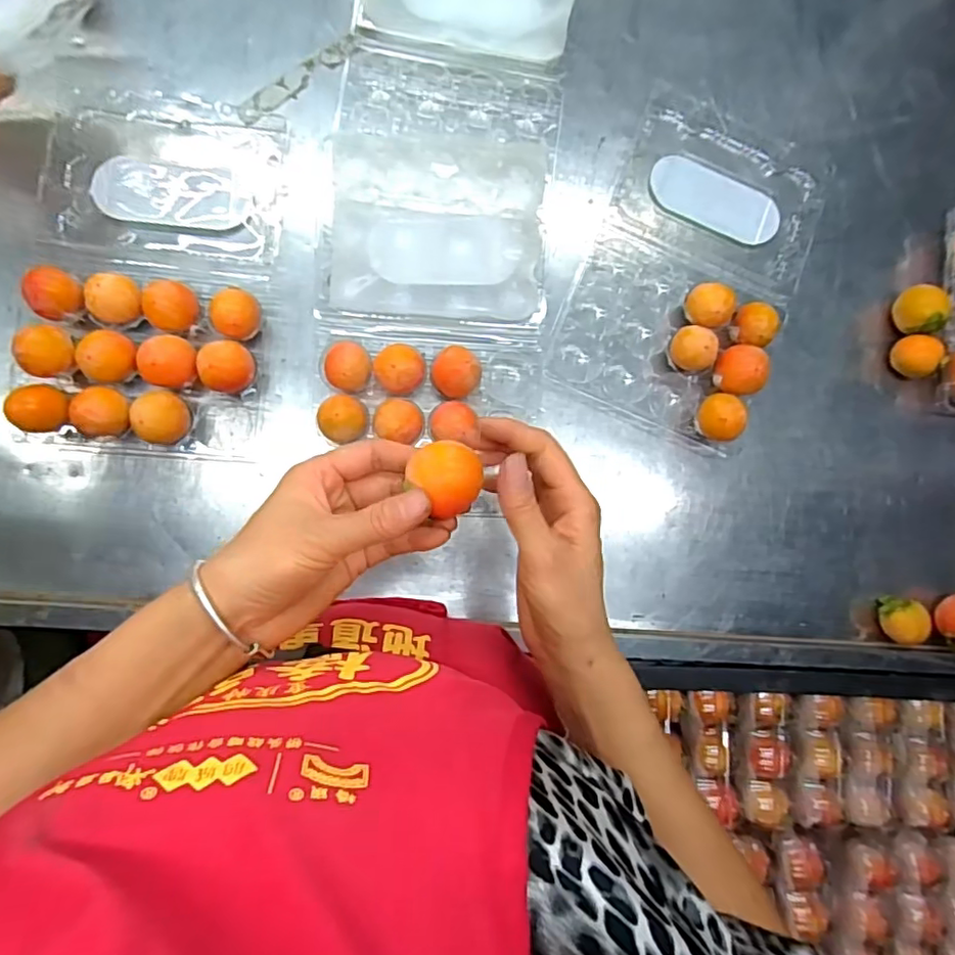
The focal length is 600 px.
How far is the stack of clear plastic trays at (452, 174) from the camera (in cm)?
54.1
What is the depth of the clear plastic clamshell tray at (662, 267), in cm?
57.1
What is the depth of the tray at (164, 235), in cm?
50.7
